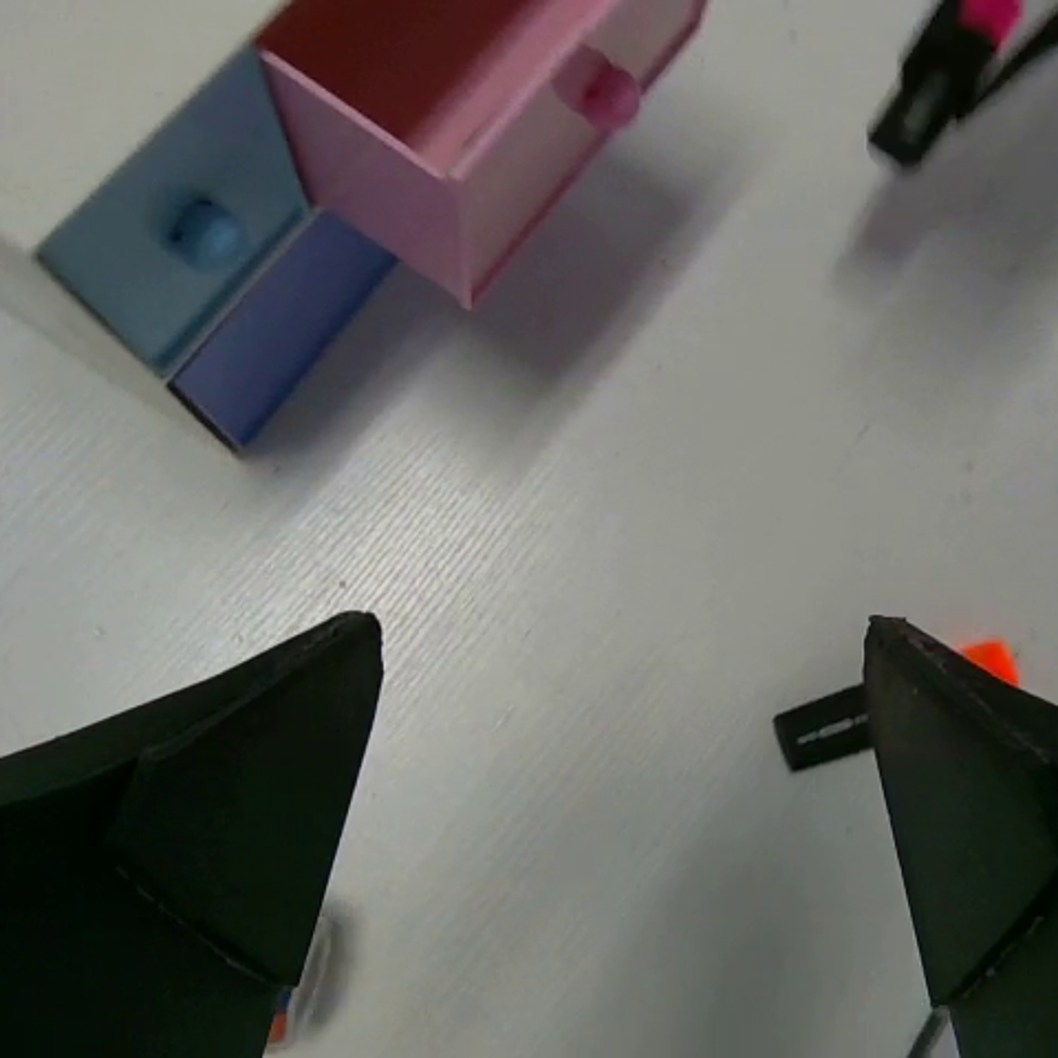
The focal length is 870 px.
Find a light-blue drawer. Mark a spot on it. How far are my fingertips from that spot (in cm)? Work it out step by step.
Where the fingertips would meet: pixel (618, 635), depth ≈ 14.9 cm
Light-blue drawer: pixel (197, 208), depth ≈ 23.6 cm
Ahead = object depth − fingertip depth = 23.6 − 14.9 = 8.7 cm
Right of the fingertips ≈ -11.9 cm
Down from the fingertips ≈ -10.7 cm
Total distance = √(ahead² + right² + down²) = √(8.7² + (-11.9)² + (-10.7)²) = 18.2 cm
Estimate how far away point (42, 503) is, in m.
0.332
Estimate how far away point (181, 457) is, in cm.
34.4
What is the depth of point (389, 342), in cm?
36.7
